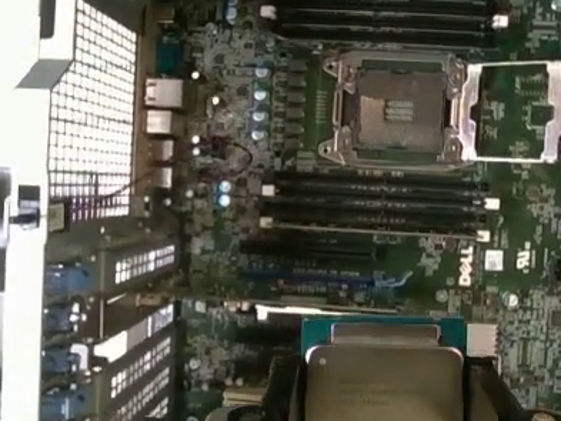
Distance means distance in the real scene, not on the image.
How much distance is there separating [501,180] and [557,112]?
5.8 centimetres

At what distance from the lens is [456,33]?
0.36 m

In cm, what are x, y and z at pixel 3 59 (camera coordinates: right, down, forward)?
(-20.3, -11.2, 43.5)

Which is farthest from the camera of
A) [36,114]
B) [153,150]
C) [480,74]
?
[153,150]

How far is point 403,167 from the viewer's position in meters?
0.37

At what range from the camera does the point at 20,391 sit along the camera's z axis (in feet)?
0.83

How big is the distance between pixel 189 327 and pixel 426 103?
22.1cm

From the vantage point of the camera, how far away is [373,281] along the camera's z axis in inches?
14.72

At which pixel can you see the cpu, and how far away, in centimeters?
[384, 414], 15.3 centimeters

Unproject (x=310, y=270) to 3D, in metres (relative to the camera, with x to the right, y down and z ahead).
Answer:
(0.021, 0.040, 0.382)

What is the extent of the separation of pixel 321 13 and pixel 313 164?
0.10 meters

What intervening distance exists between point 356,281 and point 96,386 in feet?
0.56

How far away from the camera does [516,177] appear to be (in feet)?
1.18

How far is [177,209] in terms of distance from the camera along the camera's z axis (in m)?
0.39

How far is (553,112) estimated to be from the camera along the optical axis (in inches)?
12.82

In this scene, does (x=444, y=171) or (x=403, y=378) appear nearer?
(x=403, y=378)

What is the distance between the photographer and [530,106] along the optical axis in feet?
1.16

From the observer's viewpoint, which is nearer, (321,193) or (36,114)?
(36,114)
